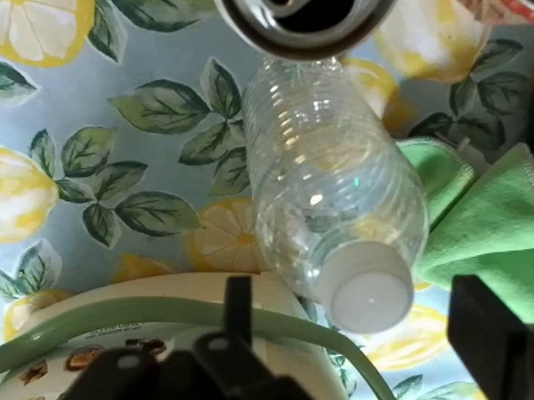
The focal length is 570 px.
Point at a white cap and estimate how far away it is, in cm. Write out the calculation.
Pixel: (363, 293)
Edge pixels: (316, 287), (412, 287)
Span in the image = 412 - 316 = 96 px
True span ≈ 2.8 cm
Distance = focal length * true span / span in the image = 570 * 2.8 / 96 = 16.6 cm
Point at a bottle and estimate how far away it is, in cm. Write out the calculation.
Pixel: (332, 175)
Edge pixels: (255, 202), (420, 184)
Span in the image = sqrt((420 - 255)^2 + (202 - 184)^2) = 166 px
True span ≈ 6.0 cm
Distance = focal length * true span / span in the image = 570 * 6.0 / 166 = 20.6 cm
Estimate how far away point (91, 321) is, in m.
0.305
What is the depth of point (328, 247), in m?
0.177
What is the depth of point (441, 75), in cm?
32.8
